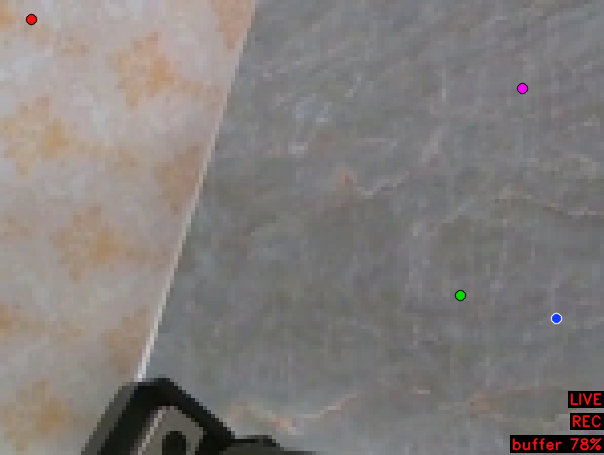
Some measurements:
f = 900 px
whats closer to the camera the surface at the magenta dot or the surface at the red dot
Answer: the surface at the magenta dot
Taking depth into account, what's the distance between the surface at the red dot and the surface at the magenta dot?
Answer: 400 mm
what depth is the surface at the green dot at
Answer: 442 mm
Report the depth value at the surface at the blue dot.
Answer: 388 mm
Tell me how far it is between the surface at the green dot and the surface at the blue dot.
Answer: 64 mm
